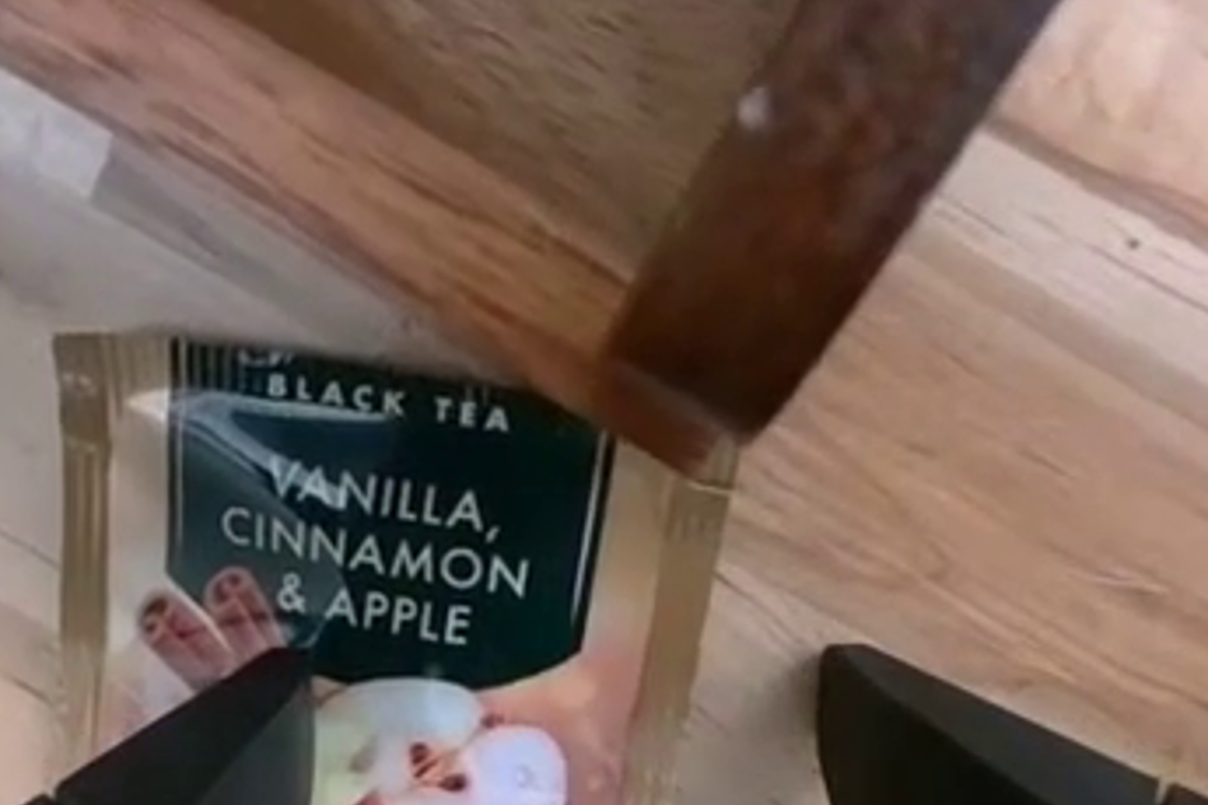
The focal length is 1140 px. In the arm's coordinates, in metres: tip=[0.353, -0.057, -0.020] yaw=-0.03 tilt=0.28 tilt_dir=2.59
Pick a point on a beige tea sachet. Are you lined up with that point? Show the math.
Beige tea sachet: at (386, 652)
Where the gripper would land: (589, 687)
Gap right in the picture ~ -0.016 m
Gap up in the picture ~ 0.007 m
Picture right, in the arm's axes = (cos(yaw), sin(yaw)) = (cos(-0.03), sin(-0.03)) = (1.000, -0.030)
Picture up, in the arm's axes = (-sin(yaw), cos(yaw)) = (0.030, 1.000)
Move = gap right * picture right + gap up * picture up = -0.016 * (1.000, -0.030) + 0.007 * (0.030, 1.000) = (-0.016, 0.007) m
Target = tip + move = (0.353, -0.057) + (-0.016, 0.007) = (0.337, -0.050) m
Length of the move = sqrt((-0.016)**2 + 0.007**2) = 0.017 m
Lined up (within 0.02 m)? 0.017 < 0.02, so yes
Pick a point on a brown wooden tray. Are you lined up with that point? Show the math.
Brown wooden tray: at (386, 148)
Where the gripper would land: (589, 687)
Gap right in the picture ~ -0.016 m
Gap up in the picture ~ 0.049 m
Picture right, in the arm's axes = (cos(yaw), sin(yaw)) = (cos(-0.03), sin(-0.03)) = (1.000, -0.030)
Picture up, in the arm's axes = (-sin(yaw), cos(yaw)) = (0.030, 1.000)
Move = gap right * picture right + gap up * picture up = -0.016 * (1.000, -0.030) + 0.049 * (0.030, 1.000) = (-0.015, 0.049) m
Target = tip + move = (0.353, -0.057) + (-0.015, 0.049) = (0.338, -0.008) m
Length of the move = sqrt((-0.015)**2 + 0.049**2) = 0.051 m
Lined up (within 0.02 m)? 0.051 >= 0.02, so no
